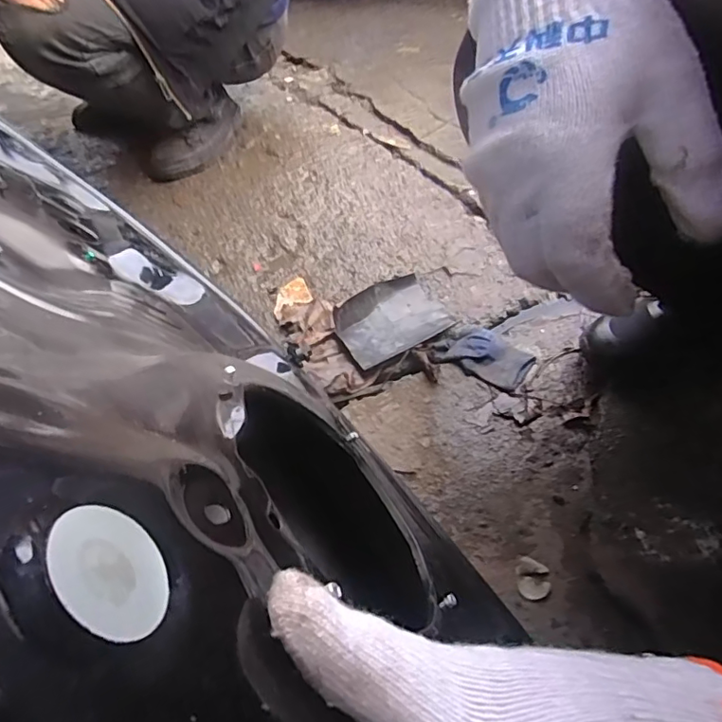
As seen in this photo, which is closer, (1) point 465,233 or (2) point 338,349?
(2) point 338,349

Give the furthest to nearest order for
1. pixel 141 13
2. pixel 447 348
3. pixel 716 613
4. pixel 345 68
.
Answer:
1. pixel 345 68
2. pixel 141 13
3. pixel 447 348
4. pixel 716 613

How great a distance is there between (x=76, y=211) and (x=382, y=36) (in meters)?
1.132

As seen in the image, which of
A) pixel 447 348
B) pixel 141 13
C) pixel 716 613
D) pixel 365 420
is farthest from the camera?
pixel 141 13

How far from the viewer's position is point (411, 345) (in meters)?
0.652

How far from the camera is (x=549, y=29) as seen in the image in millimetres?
217

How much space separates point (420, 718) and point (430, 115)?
108.5 cm

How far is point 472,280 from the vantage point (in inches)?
29.12

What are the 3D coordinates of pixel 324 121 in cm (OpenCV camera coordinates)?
(-7.3, -47.8, 107.7)

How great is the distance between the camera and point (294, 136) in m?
1.043

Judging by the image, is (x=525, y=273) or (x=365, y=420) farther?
(x=365, y=420)

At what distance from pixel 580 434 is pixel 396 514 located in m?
0.324

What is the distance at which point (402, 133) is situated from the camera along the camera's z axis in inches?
40.08

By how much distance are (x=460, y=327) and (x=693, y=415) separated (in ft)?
0.888

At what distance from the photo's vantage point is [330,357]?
0.659 meters

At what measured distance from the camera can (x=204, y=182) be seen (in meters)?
0.961

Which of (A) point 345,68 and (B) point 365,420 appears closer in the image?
(B) point 365,420

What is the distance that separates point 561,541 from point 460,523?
90mm

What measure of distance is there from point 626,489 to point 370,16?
4.721 feet

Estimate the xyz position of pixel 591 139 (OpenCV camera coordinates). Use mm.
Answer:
(91, -87, 213)

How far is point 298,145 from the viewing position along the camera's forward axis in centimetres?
101.6

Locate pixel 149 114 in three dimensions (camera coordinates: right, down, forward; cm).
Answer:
(-34.0, -39.7, 86.7)

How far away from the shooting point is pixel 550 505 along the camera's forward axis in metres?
0.510
